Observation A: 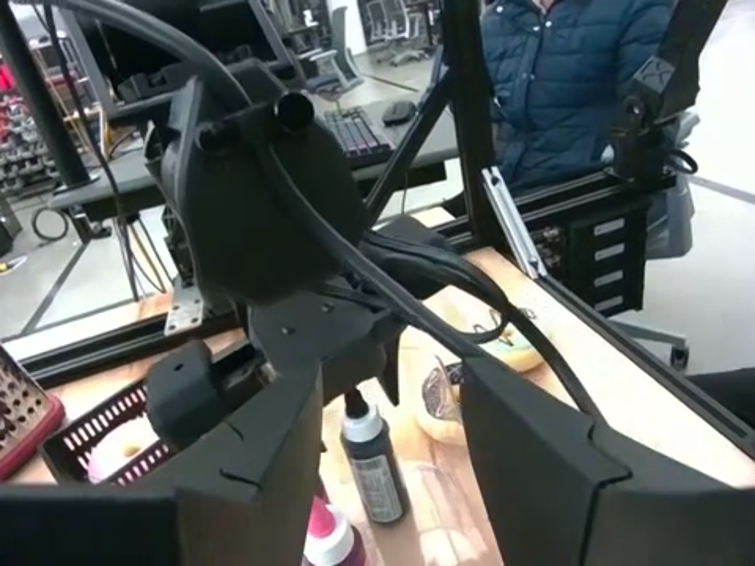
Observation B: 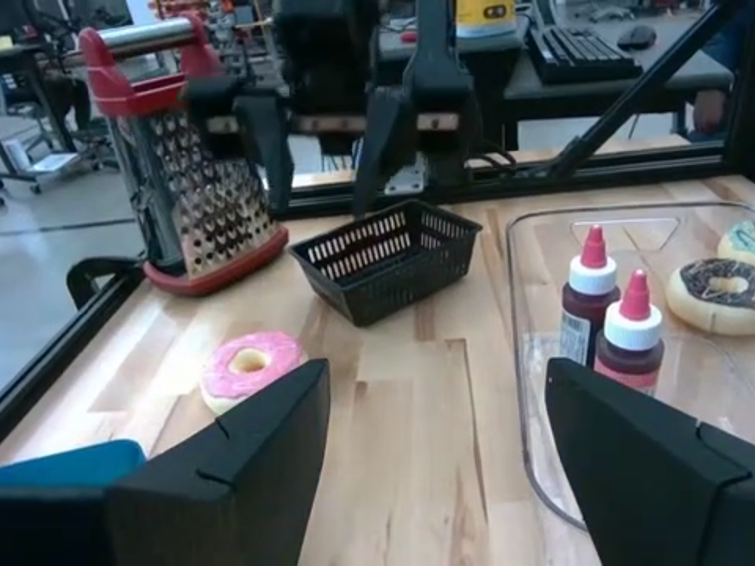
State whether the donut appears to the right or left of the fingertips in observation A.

left

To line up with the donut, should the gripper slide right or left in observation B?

right

